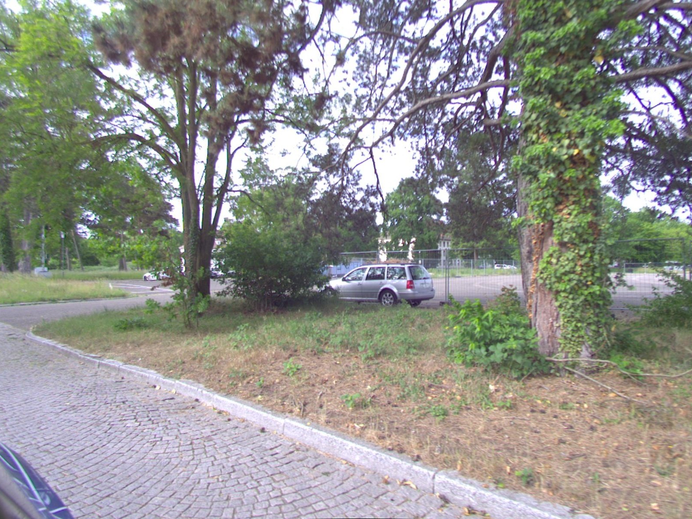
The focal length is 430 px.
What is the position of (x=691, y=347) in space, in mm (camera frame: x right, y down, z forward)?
(4565, 1135, 5504)

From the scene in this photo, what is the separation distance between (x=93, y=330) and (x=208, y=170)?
14.3ft

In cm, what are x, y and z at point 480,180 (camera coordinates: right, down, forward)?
(421, -240, 1329)

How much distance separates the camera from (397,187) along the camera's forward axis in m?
13.6

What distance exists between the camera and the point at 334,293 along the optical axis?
14.3 m

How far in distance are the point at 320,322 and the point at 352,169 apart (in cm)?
394

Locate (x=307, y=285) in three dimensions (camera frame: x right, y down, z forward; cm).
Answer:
(-108, 71, 1223)

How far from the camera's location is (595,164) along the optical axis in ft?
13.5

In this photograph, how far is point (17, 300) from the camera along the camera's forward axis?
19.3 meters

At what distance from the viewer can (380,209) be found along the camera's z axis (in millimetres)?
12492

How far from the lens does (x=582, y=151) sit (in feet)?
13.5

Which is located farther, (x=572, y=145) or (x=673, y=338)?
(x=673, y=338)

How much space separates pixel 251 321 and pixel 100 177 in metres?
5.32

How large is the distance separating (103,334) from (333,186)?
6.05 meters

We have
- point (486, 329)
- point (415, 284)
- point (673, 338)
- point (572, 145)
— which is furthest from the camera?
point (415, 284)

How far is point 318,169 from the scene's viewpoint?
1229 cm

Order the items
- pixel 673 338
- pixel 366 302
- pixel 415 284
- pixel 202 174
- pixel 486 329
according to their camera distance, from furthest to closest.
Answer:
pixel 366 302 → pixel 415 284 → pixel 202 174 → pixel 486 329 → pixel 673 338

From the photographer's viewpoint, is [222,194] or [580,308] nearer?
[580,308]

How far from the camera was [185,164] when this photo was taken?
11.5 m

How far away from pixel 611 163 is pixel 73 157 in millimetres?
10162

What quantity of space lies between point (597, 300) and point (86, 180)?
10966 millimetres

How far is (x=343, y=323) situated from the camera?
887cm

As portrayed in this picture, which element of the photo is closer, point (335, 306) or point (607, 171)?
point (607, 171)
